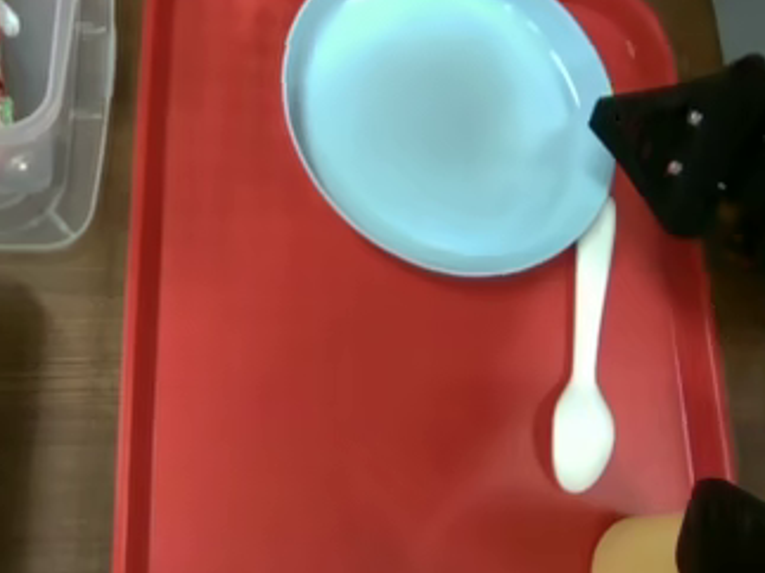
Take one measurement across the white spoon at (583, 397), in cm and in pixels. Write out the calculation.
Actual span ~ 12.9 cm
Edges: (583, 235), (583, 491)
Apparent span = 491 - 235 = 256 px
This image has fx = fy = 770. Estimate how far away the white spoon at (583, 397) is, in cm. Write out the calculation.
Depth = focal length * actual span / apparent span = 770 * 12.9 / 256 = 38.8 cm
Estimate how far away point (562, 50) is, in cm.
43.0
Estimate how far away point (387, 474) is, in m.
0.354
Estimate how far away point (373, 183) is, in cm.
38.9
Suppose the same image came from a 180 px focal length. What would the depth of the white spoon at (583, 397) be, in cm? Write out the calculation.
Depth = focal length * actual span / apparent span = 180 * 12.9 / 256 = 9.1 cm
